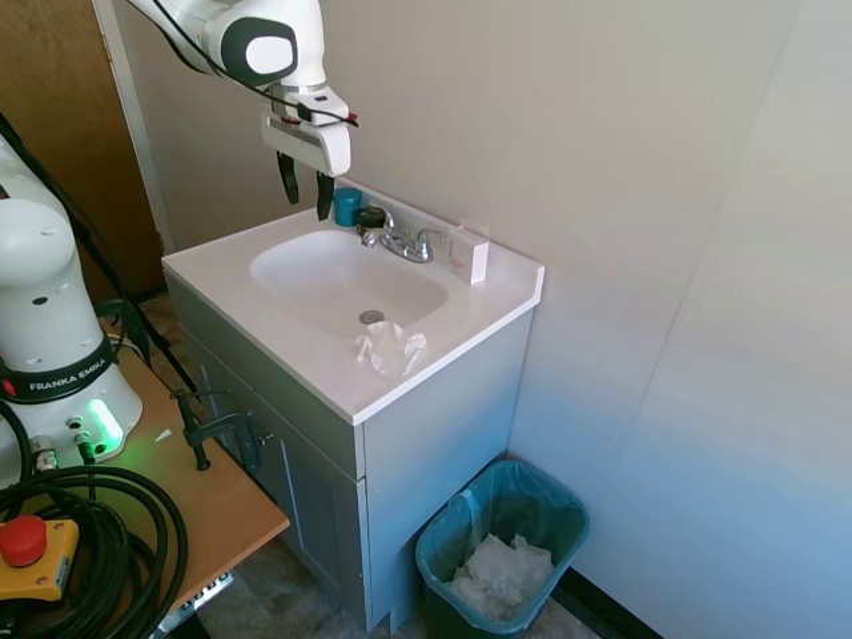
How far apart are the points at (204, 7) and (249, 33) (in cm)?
9.8
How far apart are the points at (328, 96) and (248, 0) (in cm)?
15.8
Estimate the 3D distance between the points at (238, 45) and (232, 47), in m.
0.009
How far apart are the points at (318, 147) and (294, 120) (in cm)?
5.8
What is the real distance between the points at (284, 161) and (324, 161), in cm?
12.9
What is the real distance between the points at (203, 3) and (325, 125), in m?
0.220
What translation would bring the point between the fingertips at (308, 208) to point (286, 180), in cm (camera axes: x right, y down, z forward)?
-3.6, -4.8, -0.9
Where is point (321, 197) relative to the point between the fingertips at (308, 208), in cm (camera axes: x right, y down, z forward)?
3.6, -0.5, -6.0
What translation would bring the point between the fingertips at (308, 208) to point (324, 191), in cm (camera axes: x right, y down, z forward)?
4.1, -1.5, -6.5
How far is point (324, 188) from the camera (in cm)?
86.1
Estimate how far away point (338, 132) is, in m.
0.788
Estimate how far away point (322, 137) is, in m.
0.778
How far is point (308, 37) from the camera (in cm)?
73.7
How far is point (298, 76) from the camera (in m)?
0.761
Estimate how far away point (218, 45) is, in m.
0.671
